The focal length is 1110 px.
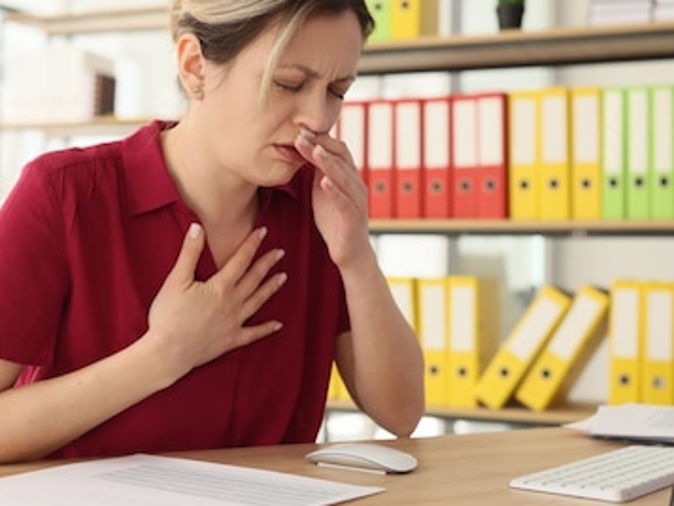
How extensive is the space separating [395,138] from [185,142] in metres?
1.55

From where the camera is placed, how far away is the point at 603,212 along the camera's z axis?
109 inches

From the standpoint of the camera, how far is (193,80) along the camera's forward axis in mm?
1411

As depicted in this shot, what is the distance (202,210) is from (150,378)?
1.00 ft

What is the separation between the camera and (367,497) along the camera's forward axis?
1060 millimetres

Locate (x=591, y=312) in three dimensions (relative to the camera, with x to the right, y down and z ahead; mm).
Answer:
(648, 151, 2815)

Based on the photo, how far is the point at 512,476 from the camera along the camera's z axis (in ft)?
3.91

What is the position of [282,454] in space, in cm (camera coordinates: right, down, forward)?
(-6, 24, 131)

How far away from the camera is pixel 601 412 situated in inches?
62.2

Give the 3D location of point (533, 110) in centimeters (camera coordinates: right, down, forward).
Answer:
(50, -36, 280)

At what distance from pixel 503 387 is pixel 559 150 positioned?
2.04ft

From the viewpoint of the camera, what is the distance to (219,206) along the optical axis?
148 centimetres

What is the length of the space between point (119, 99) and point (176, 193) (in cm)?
434

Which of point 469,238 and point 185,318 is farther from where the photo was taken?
point 469,238

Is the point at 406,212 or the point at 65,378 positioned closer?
the point at 65,378

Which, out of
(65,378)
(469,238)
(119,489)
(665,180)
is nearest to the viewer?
(119,489)

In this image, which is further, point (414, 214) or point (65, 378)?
point (414, 214)

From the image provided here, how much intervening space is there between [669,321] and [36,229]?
1.84 m

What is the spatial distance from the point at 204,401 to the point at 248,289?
0.15 meters

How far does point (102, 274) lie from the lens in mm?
1362

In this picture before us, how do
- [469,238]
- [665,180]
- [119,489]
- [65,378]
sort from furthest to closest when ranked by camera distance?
[469,238]
[665,180]
[65,378]
[119,489]

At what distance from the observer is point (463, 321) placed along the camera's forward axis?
2.90 meters

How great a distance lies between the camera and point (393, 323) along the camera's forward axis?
5.00ft
